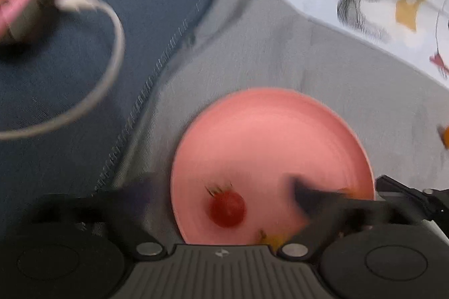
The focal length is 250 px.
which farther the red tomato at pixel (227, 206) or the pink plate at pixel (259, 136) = pink plate
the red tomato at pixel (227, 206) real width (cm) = 3.0
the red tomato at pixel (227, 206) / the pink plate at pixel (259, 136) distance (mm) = 81
